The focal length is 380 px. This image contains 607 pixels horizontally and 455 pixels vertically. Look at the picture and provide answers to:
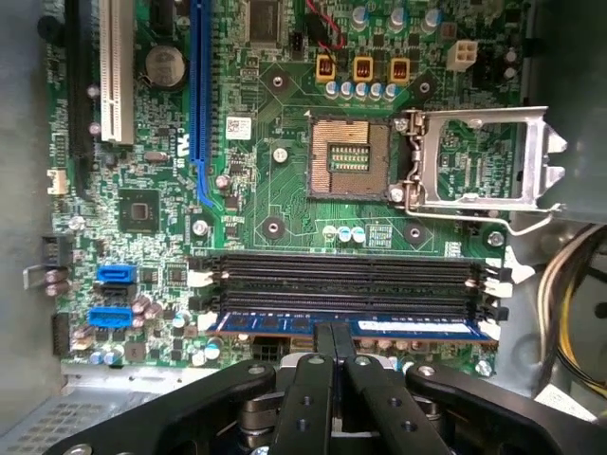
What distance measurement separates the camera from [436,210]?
0.642ft

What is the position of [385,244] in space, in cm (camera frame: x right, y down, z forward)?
(4.3, 0.6, 19.9)

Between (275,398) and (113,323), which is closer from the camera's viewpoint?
(275,398)

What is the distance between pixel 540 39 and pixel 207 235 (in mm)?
201

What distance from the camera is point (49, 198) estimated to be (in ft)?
0.649

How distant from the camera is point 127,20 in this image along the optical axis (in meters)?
0.181

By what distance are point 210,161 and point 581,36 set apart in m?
0.179

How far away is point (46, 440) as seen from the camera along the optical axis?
6.82 inches

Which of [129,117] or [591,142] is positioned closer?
[591,142]

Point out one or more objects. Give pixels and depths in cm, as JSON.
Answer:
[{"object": "ram", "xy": [417, 326], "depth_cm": 18.5}, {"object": "processor socket", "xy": [351, 156], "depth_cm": 19.3}]

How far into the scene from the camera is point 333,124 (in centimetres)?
19.1

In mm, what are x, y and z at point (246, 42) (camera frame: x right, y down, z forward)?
(-29, -96, 188)

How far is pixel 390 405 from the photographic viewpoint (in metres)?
0.088

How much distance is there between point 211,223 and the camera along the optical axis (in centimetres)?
19.9

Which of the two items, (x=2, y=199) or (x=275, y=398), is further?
(x=2, y=199)

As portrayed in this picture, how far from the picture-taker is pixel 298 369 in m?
0.110

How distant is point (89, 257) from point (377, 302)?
157 mm

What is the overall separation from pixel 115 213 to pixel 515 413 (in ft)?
0.639
